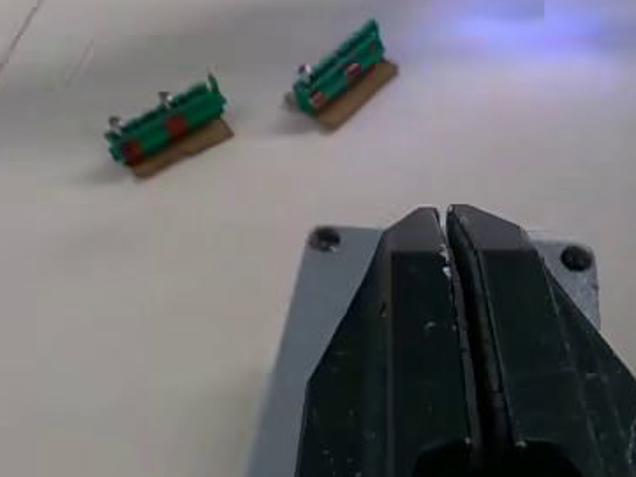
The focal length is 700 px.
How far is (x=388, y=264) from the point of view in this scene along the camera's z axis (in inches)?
2.96

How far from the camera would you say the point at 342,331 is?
0.070 metres

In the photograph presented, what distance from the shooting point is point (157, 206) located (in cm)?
27.0

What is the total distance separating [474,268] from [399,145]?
0.199 metres

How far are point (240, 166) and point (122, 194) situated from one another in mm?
47

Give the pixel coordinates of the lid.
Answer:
[310,337]

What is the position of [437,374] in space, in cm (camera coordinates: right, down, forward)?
(1.1, 1.2, 6.3)

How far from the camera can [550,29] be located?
0.973 ft

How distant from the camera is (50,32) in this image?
0.354 metres

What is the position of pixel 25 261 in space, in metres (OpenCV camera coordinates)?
(-0.107, 0.008, 0.265)

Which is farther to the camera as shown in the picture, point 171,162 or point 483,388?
point 171,162

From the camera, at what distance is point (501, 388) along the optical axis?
62 mm

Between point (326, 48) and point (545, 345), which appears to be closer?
point (545, 345)

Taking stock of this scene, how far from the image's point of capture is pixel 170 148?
283 millimetres

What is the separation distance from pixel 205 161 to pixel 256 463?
16.1 cm

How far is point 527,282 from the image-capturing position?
0.071 m
